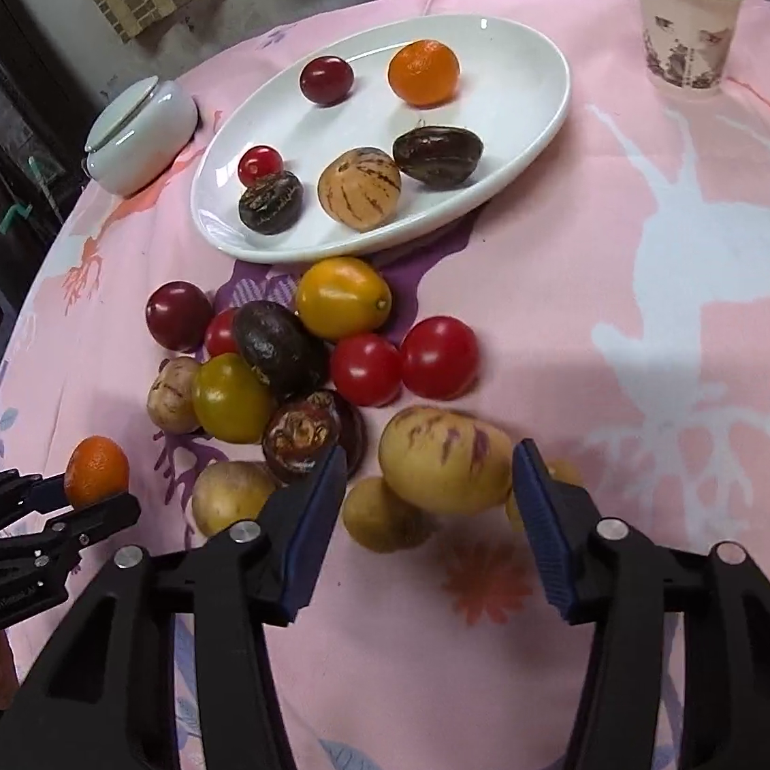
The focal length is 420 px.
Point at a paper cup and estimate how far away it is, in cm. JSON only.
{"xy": [683, 27], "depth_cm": 15.1}
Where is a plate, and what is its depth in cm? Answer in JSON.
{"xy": [517, 82], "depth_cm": 22.8}
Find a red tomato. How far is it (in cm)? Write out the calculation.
Location: (441, 359)
Endpoints: (403, 358), (478, 358)
Span in the image = 478 - 403 = 75 px
Real span ≈ 2.8 cm
Depth = focal length * real span / span in the image = 420 * 2.8 / 75 = 15.7 cm
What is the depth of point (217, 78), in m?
0.388
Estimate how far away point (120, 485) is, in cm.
15.8
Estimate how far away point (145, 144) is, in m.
0.302
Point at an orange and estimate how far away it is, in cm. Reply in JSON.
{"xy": [422, 73], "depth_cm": 22.1}
